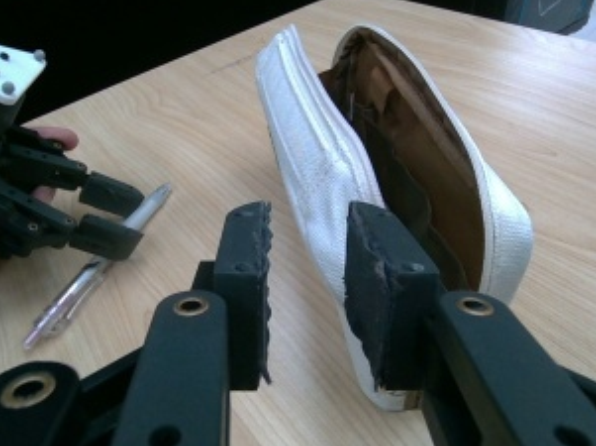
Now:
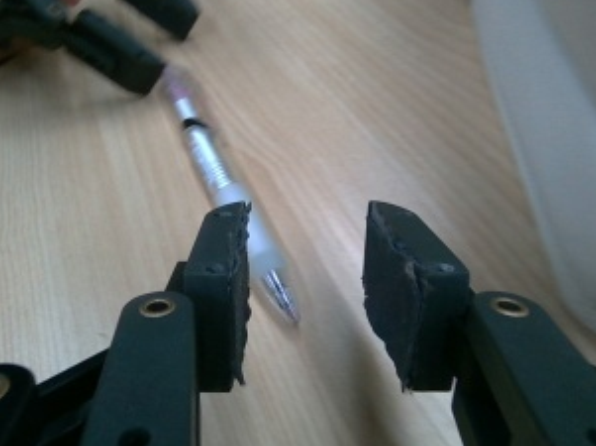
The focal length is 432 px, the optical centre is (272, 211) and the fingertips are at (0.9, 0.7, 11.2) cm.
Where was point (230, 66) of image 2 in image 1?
[148, 248]
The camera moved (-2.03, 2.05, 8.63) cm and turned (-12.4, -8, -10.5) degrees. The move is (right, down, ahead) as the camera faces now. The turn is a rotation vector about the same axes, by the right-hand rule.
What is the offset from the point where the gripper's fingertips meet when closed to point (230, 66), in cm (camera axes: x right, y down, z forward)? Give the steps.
Match in image 1: (148, 248)
Lens distortion: small
Without the rotation = (148, 248) rotated by (12.4, 8, 10.5) degrees = (214, 137)
Disparity in y = 137 − 66 = 71 px
Pixels from centre = 137 − 211 = -74 px
Depth = (focal length × move down − pixels from centre × move ahead) / disparity = (432 × 2.05 − (-74) × 8.63) / 71 = (885.6 − (-638.62)) / 71 = 1524.22 / 71 = 21.5 cm
Right of the camera = (x − centre x) × depth / focal length = (230 − 272) × 21.5 / 432 = -2.1 cm
Down from the camera = (y − centre y) × depth / focal length = (66 − 211) × 21.5 / 432 = -7.2 cm
Offset = (right, down, depth) − fingertips = (-2.1, -7.2, 21.5) − (0.9, 0.7, 11.2) = (-3.0, -7.9, 10.3) cm
Between the fingers? no
